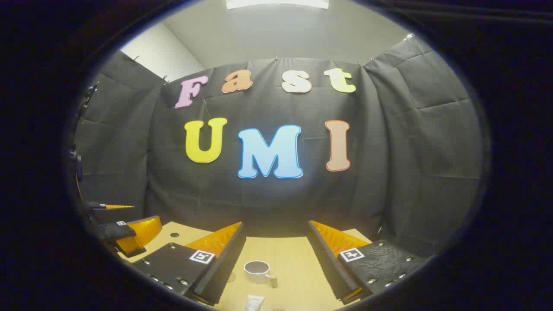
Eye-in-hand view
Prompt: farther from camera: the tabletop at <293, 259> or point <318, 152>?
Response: point <318, 152>

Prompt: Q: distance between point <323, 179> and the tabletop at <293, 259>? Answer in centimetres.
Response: 44.0

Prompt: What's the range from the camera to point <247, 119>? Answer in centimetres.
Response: 70.9

